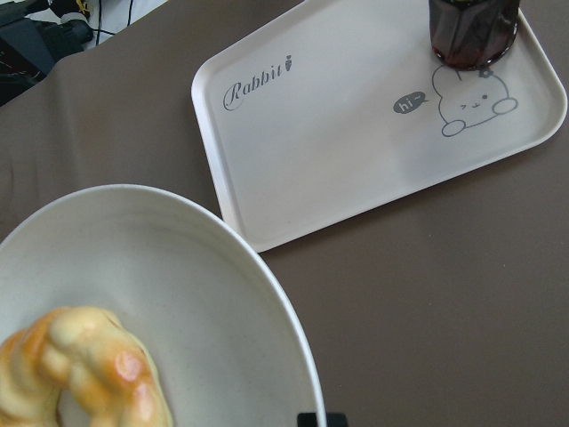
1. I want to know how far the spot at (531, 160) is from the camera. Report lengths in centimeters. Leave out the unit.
32.0
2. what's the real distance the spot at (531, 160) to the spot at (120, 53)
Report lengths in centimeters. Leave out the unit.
48.1
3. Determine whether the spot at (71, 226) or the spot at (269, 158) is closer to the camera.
spot at (71, 226)
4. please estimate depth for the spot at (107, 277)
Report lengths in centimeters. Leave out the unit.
20.7
